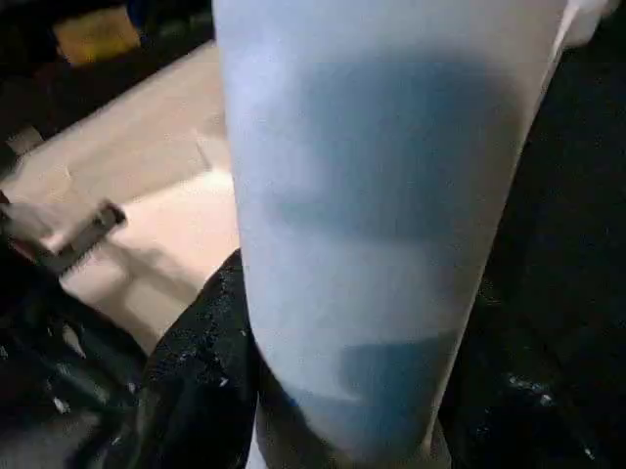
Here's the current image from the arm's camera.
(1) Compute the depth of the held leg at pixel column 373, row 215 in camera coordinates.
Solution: That's 5.0 cm.
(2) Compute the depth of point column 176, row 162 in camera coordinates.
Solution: That's 35.0 cm.
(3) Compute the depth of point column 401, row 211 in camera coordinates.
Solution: That's 4.9 cm.
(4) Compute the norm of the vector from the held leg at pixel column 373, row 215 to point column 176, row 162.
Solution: It comes to 33.5 cm.
